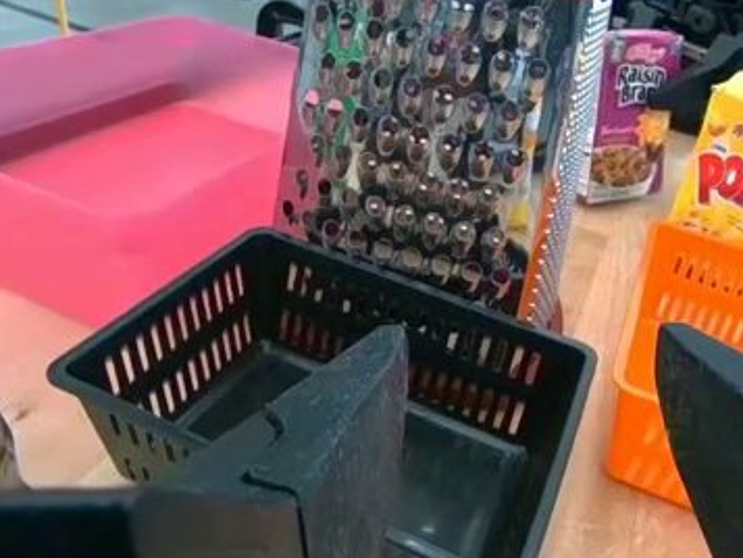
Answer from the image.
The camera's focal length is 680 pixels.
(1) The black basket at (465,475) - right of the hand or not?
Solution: No
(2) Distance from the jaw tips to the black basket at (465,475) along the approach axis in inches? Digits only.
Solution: 4.8
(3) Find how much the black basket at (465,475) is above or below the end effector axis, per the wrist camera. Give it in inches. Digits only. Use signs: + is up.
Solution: -5.0
